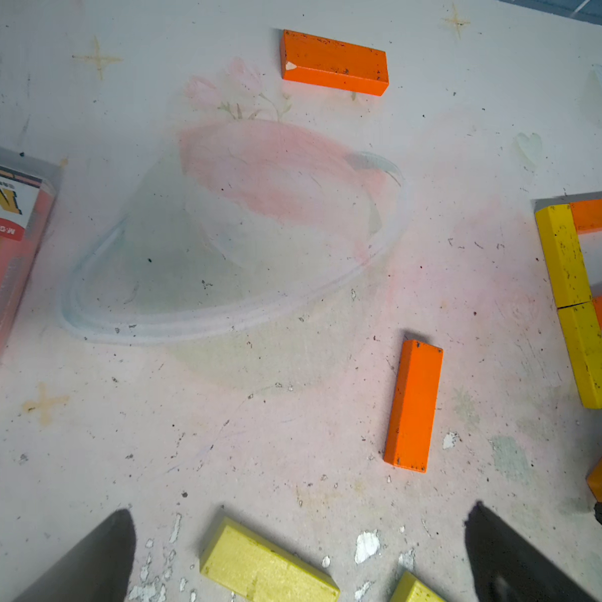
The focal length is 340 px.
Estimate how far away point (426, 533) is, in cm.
25.7
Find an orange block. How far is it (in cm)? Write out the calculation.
Location: (321, 61)
Opposite edges: (280, 53), (388, 75)
Apparent size = sqrt((388 - 280)**2 + (75 - 53)**2) = 110 px
Physical size ~ 8.9 cm
Distance from the camera = focal length * physical size / apparent size = 340 * 8.9 / 110 = 27.5 cm
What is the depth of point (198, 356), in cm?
22.7
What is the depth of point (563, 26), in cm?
37.4
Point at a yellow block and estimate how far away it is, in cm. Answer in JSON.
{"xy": [579, 318], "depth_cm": 30.7}
